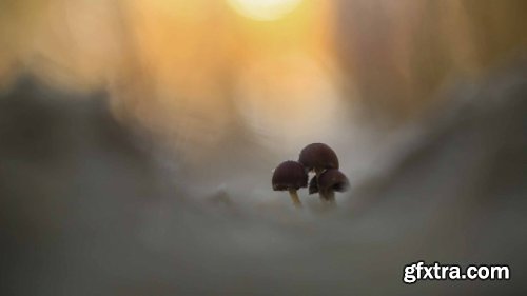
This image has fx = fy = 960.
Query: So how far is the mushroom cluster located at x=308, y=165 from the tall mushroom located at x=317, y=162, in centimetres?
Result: 0.4 cm
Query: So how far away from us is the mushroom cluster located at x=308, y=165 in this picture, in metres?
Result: 0.399 m
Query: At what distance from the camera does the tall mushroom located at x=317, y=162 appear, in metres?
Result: 0.399 m
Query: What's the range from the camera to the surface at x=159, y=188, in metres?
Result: 0.407 m
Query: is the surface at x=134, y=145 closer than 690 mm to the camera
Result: Yes
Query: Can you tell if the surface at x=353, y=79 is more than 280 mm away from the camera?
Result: Yes
